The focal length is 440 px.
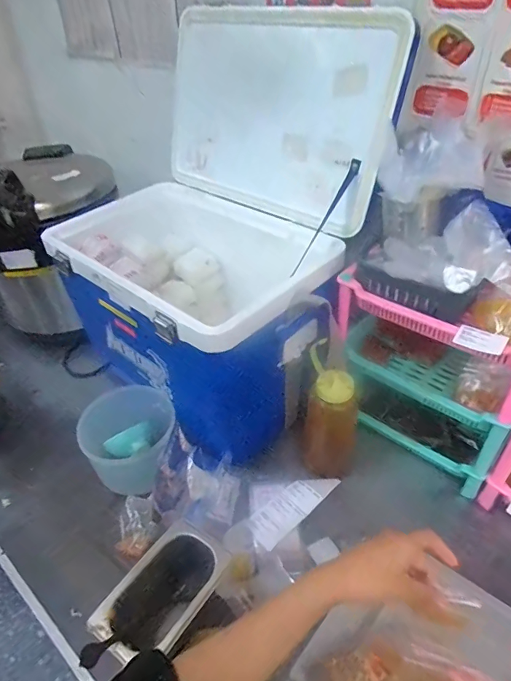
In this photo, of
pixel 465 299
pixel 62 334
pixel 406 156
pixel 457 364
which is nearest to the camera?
pixel 465 299

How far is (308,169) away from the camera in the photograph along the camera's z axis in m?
0.726

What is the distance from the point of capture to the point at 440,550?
1.500 ft

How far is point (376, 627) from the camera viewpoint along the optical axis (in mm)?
522

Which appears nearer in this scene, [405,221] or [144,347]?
[405,221]

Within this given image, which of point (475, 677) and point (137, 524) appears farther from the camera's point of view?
point (137, 524)

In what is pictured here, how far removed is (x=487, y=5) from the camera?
525 mm

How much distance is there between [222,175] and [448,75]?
0.390 meters

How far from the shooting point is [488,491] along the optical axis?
72.8 centimetres

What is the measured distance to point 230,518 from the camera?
0.719 meters

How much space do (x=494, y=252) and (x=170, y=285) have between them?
0.565m

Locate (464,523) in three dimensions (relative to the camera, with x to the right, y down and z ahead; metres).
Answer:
(0.349, 0.307, 0.733)

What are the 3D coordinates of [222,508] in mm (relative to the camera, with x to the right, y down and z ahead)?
(-54, 278, 725)

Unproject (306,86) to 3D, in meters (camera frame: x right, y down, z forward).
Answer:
(0.075, -0.374, 0.665)

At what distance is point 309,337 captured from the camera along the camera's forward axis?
0.711m

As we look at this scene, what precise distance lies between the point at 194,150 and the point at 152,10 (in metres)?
0.233

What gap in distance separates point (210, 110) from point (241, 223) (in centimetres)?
19.8

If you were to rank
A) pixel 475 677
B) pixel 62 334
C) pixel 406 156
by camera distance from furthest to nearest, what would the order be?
pixel 62 334 > pixel 406 156 > pixel 475 677

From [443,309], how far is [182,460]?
1.543 ft

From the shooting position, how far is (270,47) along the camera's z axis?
2.176ft

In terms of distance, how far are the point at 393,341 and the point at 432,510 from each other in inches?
11.68

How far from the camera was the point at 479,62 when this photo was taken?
565mm

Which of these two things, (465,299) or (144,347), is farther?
(144,347)
